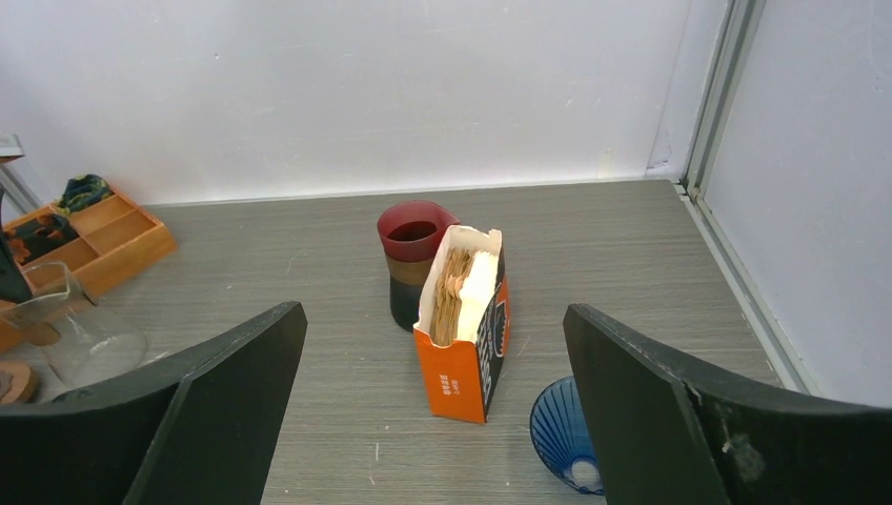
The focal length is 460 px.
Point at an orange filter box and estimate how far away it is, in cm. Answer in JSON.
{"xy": [463, 365], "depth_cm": 36.3}
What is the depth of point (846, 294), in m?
0.421
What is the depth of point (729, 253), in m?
0.594
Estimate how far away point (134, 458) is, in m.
0.068
